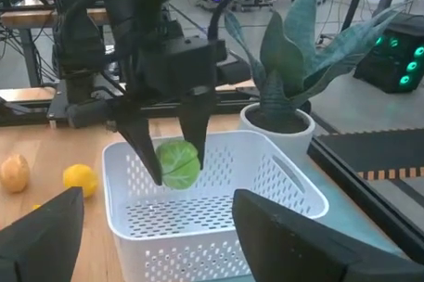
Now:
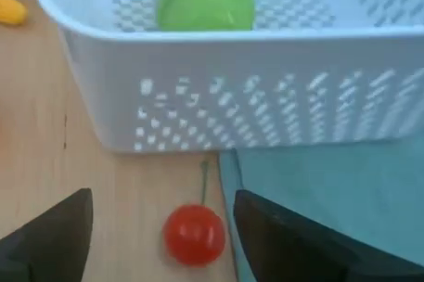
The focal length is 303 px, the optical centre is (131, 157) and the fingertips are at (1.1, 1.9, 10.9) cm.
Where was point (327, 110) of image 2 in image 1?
[233, 259]
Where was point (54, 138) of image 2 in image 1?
out of view
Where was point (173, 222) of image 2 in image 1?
out of view
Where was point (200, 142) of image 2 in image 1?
[177, 278]
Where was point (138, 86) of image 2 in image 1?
[144, 253]
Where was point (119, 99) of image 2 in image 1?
[136, 260]
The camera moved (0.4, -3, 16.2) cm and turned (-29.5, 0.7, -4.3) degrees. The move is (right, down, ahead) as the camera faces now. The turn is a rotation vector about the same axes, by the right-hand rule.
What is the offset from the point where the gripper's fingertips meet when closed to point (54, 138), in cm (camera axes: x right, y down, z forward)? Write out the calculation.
In image 1: out of view, so can't triangulate
Estimated depth: about 15.9 cm
Right of the camera = (x - centre x) * depth / focal length = (54 - 131) * 15.9 / 303 = -4.0 cm
Down from the camera = (y - centre y) * depth / focal length = (138 - 157) * 15.9 / 303 = -1.0 cm
Offset = (right, down, depth) - fingertips = (-4.0, -1.0, 15.9) - (1.1, 1.9, 10.9) = (-5.1, -2.9, 5.0) cm
Would the fingertips close on that exact spot? no
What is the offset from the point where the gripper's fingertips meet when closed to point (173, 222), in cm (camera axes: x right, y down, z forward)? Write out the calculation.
In image 1: out of view, so can't triangulate
Estimated depth: about 12.6 cm
Right of the camera = (x - centre x) * depth / focal length = (173 - 131) * 12.6 / 303 = 1.7 cm
Down from the camera = (y - centre y) * depth / focal length = (222 - 157) * 12.6 / 303 = 2.7 cm
Offset = (right, down, depth) - fingertips = (1.7, 2.7, 12.6) - (1.1, 1.9, 10.9) = (0.6, 0.8, 1.7) cm
Would the fingertips close on that exact spot? maybe
